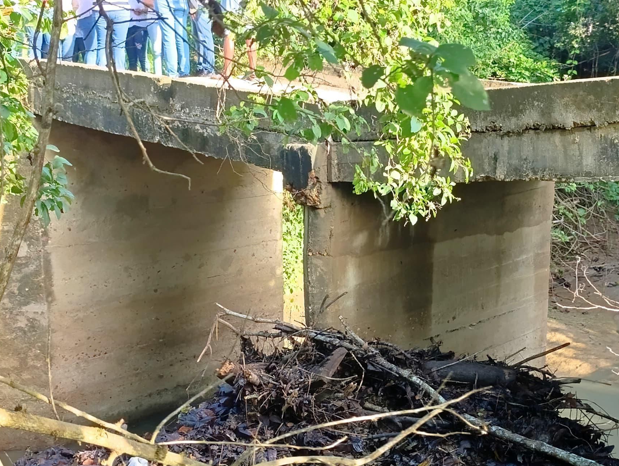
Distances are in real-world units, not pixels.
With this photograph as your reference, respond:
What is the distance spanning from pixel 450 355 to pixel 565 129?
209cm

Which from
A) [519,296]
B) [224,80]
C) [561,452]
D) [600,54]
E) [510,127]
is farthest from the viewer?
[600,54]

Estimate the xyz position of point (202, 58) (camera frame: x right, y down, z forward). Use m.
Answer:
(-0.43, -0.70, 3.98)

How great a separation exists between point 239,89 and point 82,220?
528 centimetres

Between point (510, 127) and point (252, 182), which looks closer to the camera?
point (510, 127)

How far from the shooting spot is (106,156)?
11573 mm

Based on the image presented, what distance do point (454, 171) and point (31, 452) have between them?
5.53 m

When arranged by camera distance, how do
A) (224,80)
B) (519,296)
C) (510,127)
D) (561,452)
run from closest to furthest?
(224,80)
(561,452)
(510,127)
(519,296)

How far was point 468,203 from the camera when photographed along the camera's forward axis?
1072cm

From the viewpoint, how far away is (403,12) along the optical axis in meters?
5.20

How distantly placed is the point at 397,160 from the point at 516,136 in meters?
1.70

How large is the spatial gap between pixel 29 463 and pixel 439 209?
190 inches

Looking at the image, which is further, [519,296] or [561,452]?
[519,296]

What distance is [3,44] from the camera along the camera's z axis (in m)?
3.95

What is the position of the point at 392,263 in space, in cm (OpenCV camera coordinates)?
(88, 34, 991)

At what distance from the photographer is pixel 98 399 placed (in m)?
11.9

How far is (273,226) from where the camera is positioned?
13.6m

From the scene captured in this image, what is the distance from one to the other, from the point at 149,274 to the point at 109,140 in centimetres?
181

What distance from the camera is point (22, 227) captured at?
9.12 feet

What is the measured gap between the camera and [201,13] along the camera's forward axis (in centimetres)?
615

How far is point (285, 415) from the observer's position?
677 cm

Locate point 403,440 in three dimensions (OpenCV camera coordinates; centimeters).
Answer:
(65, 143, 637)
